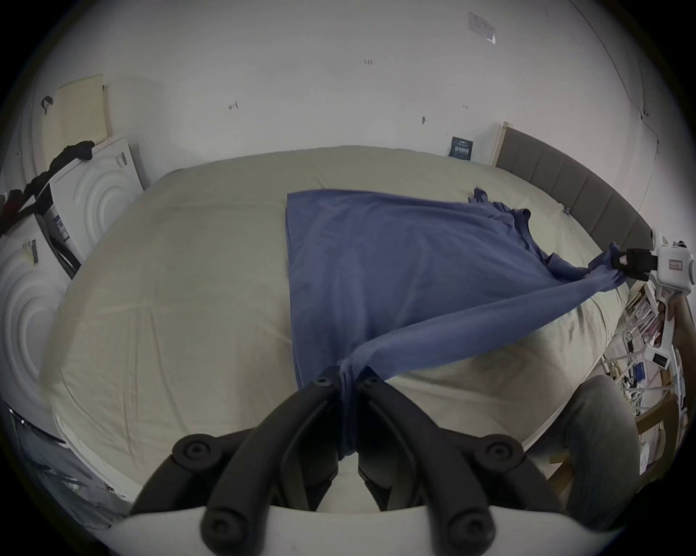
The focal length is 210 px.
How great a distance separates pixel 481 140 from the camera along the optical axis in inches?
37.77

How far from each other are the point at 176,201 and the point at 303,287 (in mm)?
542

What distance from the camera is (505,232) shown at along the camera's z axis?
0.371m

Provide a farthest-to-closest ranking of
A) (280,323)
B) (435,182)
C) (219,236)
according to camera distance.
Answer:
(435,182)
(219,236)
(280,323)

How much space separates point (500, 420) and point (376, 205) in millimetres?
408

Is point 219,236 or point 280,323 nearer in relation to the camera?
point 280,323

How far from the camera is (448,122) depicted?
877 millimetres

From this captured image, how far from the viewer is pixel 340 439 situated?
0.084 metres

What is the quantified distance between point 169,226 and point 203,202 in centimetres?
11.1

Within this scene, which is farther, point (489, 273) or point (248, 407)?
point (489, 273)

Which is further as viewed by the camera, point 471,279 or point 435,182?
point 435,182

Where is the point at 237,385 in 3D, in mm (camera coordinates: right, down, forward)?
(-115, 110, 176)

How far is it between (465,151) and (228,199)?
135.3 cm

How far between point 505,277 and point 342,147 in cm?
86.0

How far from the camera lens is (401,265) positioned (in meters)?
0.285

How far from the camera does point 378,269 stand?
0.283 metres

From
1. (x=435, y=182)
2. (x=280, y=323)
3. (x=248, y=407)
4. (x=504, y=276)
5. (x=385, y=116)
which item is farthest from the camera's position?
(x=385, y=116)

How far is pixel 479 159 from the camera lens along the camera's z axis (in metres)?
1.056

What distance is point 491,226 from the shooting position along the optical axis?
1.238 ft

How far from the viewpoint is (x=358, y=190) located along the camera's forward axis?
0.469 m

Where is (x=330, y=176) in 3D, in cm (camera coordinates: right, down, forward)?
(-4.9, -28.8, 52.9)

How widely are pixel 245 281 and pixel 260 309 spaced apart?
2.15 inches

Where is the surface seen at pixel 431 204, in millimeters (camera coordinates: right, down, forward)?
(184, -165, 413)
